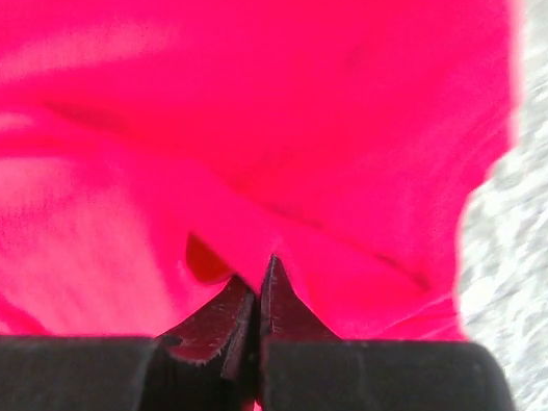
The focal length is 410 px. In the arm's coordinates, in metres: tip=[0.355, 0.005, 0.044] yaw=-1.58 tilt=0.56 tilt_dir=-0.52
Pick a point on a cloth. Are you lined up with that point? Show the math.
Cloth: pixel (152, 130)
Spot straight below the gripper: (245, 233)
Error right in the picture: about -0.033 m
Error up in the picture: about 0.045 m
Picture right, in the arm's axes = (cos(yaw), sin(yaw)) = (cos(-1.58), sin(-1.58)) = (-0.009, -1.000)
Picture up, in the arm's axes = (-sin(yaw), cos(yaw)) = (1.000, -0.009)
Move = error right * picture right + error up * picture up = -0.033 * (-0.009, -1.000) + 0.045 * (1.000, -0.009) = (0.045, 0.033) m
Target = tip + move = (0.355, 0.005) + (0.045, 0.033) = (0.400, 0.038) m
Length of the move = sqrt(0.045^2 + 0.033^2) = 0.056 m
Lined up (within 0.02 m)? 0.056 >= 0.02, so no
